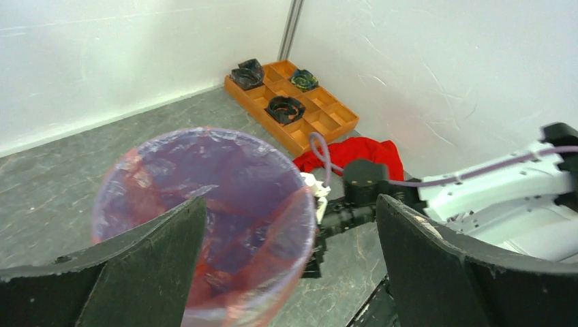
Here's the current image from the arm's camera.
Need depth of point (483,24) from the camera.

~25.2 inches

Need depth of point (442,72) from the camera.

~29.0 inches

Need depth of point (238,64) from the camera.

~35.1 inches

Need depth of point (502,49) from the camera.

~25.0 inches

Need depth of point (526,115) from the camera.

~25.8 inches

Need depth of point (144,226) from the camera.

~4.0 inches

